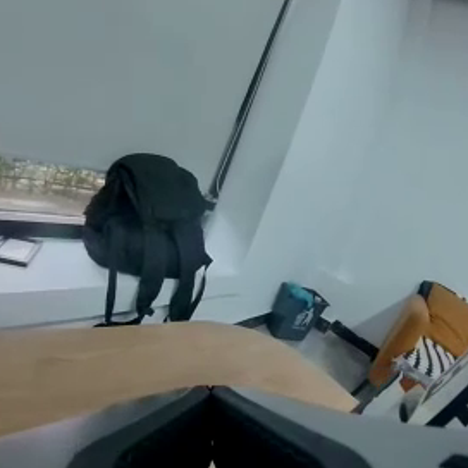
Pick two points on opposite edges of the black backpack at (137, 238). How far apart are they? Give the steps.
True size ≈ 35.1 cm
Edge pixels: (85, 243), (202, 233)
Size in the image = √((202 - 85)² + (243 - 233)²) = 117 px
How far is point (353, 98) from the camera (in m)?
1.013
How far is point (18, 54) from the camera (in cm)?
40.3
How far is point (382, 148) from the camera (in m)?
1.420
